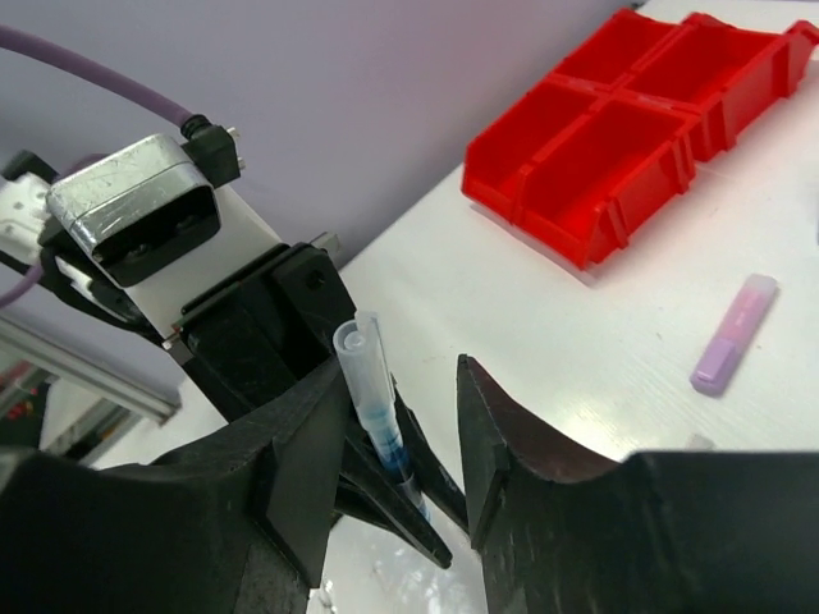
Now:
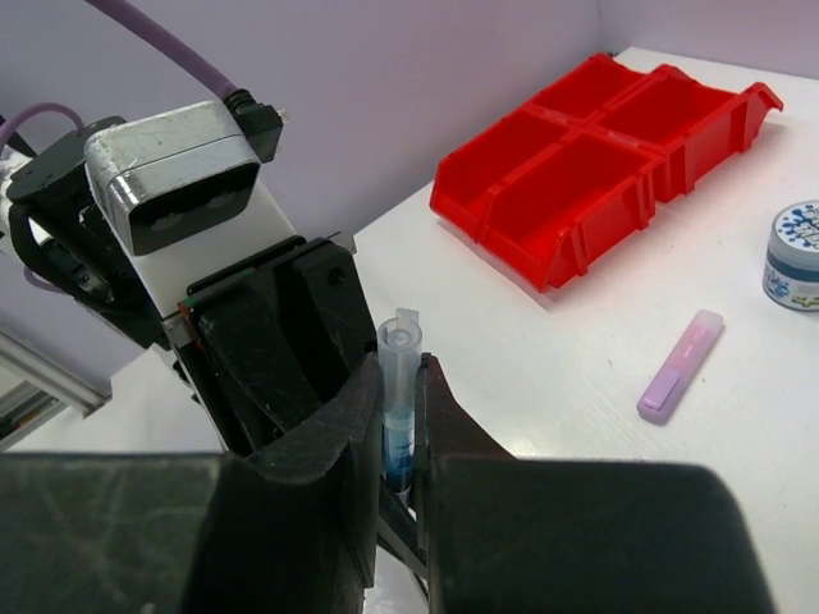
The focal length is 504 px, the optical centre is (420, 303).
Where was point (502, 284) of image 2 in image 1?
[541, 264]
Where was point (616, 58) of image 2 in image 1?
[642, 10]
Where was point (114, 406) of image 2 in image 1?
[183, 413]
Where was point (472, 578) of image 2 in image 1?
on the gripper
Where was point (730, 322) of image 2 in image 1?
[784, 285]
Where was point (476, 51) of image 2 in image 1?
[493, 25]
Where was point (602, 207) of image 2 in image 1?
[637, 178]
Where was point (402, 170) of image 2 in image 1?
[430, 157]
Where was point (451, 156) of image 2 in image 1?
[478, 139]
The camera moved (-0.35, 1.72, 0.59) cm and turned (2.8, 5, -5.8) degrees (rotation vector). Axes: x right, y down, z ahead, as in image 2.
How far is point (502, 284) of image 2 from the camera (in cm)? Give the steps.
Match in image 1: (541, 264)
Lens distortion: small
Without the rotation = (541, 264) rotated by (-2.8, -5, 5.8) degrees = (497, 299)
Shift in y = 299 - 284 = 15 px
Pixels from centre = 299 - 303 = -4 px
Depth = (focal length * move down - pixels from centre * move ahead) / shift = (504 * 1.72 - (-4) * 0.59) / 15 = (866.88 - (-2.36)) / 15 = 869.24 / 15 = 57.9 cm
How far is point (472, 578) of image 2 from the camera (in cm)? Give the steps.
Match in image 1: it moves with the camera, so can't triangulate
Depth by eye: about 2.9 cm
